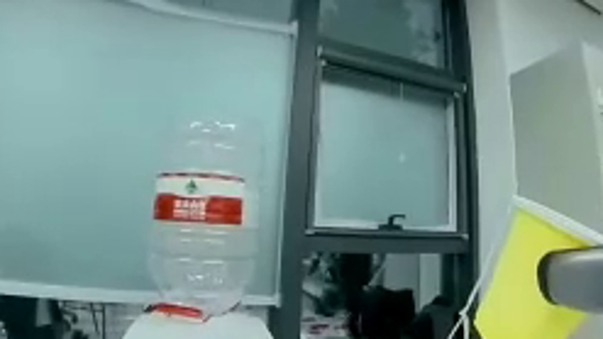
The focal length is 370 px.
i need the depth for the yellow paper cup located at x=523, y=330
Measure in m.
roughly 0.171 m
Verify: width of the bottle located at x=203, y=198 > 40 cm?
no
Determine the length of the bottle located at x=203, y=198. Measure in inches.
roughly 15.2 in
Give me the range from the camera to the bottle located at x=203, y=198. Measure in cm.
roughly 69.0 cm
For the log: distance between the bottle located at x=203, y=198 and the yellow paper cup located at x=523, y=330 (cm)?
roughly 63.3 cm
